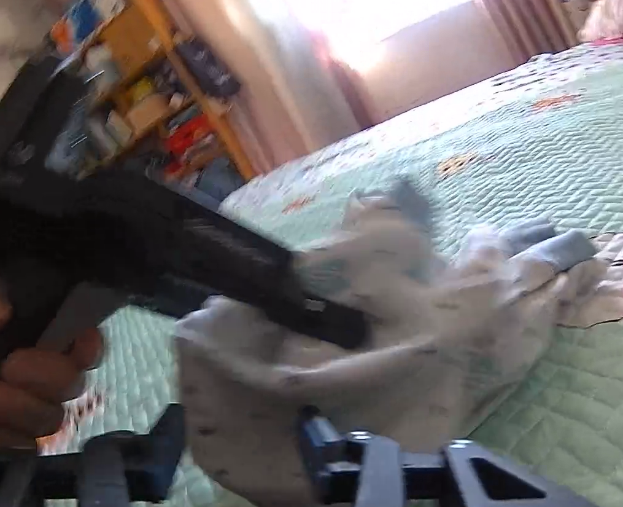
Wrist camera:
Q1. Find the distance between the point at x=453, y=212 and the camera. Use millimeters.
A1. around 495 mm

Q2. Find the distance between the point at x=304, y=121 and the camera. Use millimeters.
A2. around 2535 mm

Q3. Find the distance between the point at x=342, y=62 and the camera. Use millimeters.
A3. around 2432 mm

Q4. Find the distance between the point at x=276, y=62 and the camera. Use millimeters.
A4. around 2483 mm

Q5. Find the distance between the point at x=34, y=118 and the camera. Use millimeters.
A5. around 141 mm

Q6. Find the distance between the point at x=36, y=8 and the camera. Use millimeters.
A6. around 2586 mm

